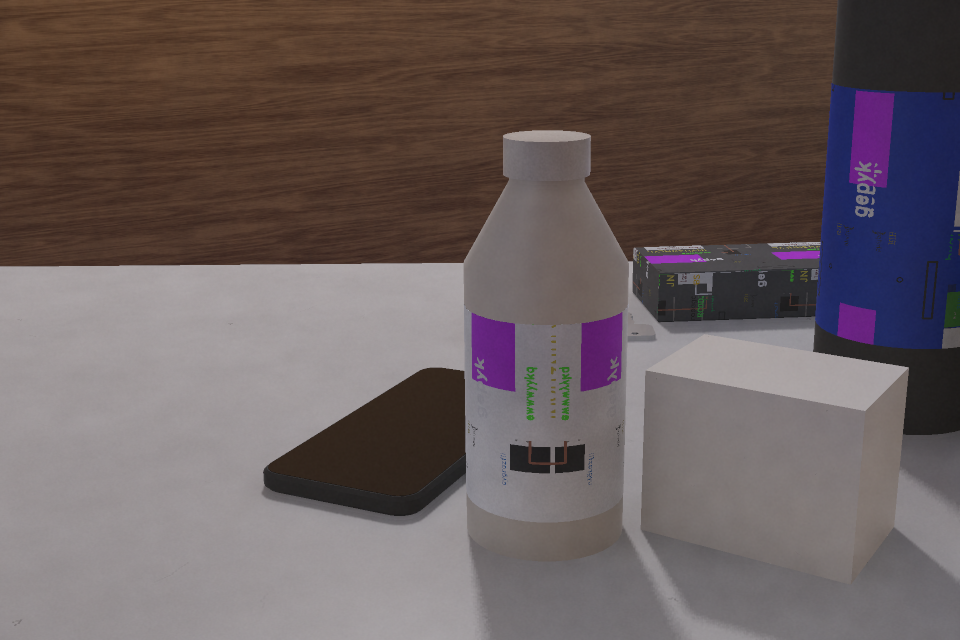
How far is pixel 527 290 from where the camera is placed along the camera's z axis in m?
0.40

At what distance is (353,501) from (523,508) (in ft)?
0.26

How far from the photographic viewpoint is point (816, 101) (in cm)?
356.2

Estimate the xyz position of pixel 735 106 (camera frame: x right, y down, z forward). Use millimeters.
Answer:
(720, -602, 3419)

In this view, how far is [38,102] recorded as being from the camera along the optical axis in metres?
2.52

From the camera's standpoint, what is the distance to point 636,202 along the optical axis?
3.33 metres

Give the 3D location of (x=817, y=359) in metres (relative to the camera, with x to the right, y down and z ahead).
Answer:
(0.123, 0.014, 0.443)

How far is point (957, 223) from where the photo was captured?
1.679ft

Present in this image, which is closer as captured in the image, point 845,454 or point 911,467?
point 845,454

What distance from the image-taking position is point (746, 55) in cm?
339.4

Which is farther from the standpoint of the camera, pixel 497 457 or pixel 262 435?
pixel 262 435

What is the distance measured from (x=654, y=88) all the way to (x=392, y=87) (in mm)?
777

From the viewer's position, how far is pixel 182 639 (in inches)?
14.91

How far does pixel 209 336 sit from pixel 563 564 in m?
0.34

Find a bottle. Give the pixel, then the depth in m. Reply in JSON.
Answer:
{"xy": [545, 360], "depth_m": 0.406}

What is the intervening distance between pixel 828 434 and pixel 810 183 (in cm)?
337.4

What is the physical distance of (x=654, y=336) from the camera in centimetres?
67.9

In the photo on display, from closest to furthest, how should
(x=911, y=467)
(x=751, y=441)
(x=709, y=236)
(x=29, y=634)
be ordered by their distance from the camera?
(x=29, y=634)
(x=751, y=441)
(x=911, y=467)
(x=709, y=236)

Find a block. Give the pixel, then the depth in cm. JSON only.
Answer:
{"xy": [773, 453], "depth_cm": 41.2}
